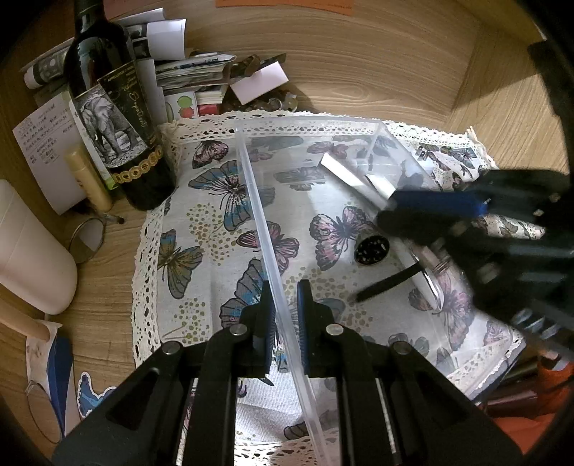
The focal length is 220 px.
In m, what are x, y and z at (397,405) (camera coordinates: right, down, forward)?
(0.034, 0.053, 0.045)

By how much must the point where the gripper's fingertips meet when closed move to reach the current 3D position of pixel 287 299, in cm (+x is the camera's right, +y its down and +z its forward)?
(0.1, 2.0, 4.2)

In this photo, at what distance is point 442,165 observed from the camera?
308 mm

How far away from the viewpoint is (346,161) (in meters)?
0.244

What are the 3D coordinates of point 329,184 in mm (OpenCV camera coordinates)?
(48, -54, 248)

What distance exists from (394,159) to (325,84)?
22.3cm

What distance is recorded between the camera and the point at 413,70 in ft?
0.977

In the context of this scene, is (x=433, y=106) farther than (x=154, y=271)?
Yes

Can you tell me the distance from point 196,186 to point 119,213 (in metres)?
0.114

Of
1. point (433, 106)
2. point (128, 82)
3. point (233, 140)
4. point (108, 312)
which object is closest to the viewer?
point (128, 82)

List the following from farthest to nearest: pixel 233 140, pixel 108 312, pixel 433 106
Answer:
pixel 433 106
pixel 233 140
pixel 108 312

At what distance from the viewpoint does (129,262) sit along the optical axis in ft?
0.609

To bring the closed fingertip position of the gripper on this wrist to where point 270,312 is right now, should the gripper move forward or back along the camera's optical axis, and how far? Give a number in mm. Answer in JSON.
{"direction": "back", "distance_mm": 39}

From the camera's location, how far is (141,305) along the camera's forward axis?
0.509 feet

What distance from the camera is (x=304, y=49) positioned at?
0.865 ft

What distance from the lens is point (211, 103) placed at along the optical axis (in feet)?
0.722

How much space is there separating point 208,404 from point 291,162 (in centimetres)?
23.5

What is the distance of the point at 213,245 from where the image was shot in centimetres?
19.4

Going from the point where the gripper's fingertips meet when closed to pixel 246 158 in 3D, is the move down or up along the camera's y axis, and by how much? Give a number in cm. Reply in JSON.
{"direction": "up", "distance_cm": 8.7}

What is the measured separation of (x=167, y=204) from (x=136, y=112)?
108mm

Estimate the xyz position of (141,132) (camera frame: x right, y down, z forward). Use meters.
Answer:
(-0.137, -0.093, 0.159)

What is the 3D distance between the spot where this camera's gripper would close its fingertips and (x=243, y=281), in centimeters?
5.9

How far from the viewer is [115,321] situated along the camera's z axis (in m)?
0.150

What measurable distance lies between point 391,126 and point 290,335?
0.371m

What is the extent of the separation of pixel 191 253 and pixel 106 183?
0.164 m

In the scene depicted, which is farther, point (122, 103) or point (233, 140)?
point (233, 140)

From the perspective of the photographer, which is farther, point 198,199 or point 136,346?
point 198,199
